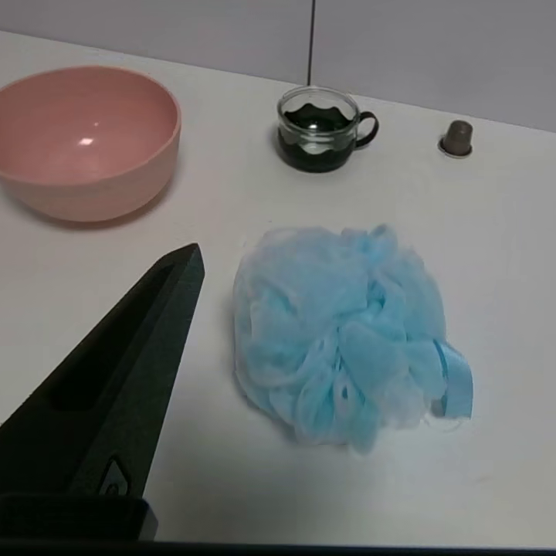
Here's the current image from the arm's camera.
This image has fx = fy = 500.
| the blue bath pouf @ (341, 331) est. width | 12.1 cm |
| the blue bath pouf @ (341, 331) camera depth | 25.8 cm |
